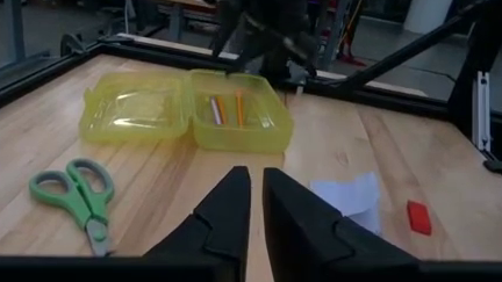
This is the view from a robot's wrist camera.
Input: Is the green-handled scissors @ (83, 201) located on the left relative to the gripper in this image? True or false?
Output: True.
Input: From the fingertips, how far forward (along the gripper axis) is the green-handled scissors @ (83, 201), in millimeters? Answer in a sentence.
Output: Looking down the gripper's axis, the fingertips are behind the green-handled scissors @ (83, 201) by 226 millimeters.
